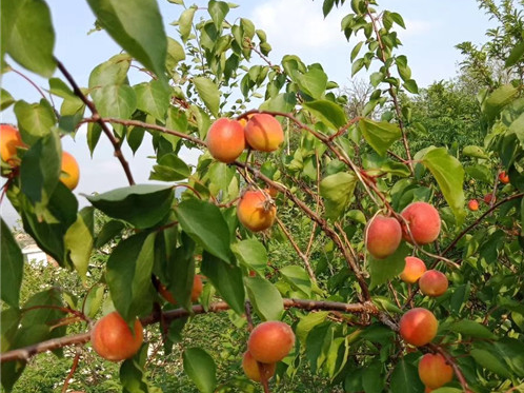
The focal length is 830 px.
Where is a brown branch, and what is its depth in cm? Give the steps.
Location: (98, 120)
Opposite edges: (56, 57), (135, 183)
Apparent size = √((135 − 56)² + (183 − 57)²) = 149 px
True size ≈ 9.3 cm
Depth = focal length × true size ÷ apparent size = 830 × 9.3 ÷ 149 = 51.8 cm
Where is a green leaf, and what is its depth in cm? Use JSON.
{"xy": [125, 13], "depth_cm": 37.2}
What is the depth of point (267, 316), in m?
0.58
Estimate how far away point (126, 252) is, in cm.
49.8
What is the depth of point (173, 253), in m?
0.51
